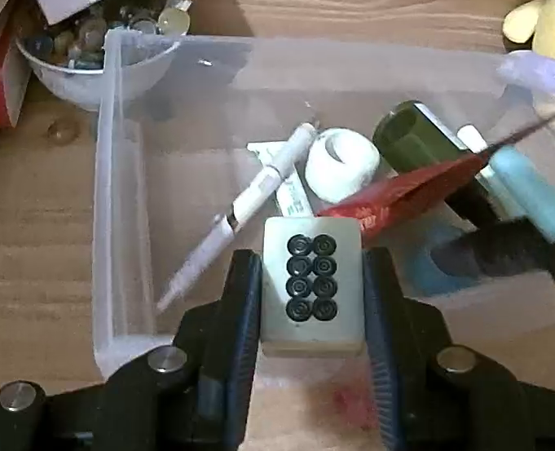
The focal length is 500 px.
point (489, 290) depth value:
0.17 m
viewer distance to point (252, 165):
0.29 m
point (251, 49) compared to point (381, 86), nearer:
Point (251, 49)
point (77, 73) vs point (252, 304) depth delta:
0.13 m
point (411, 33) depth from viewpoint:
0.39 m
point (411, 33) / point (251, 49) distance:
0.20 m
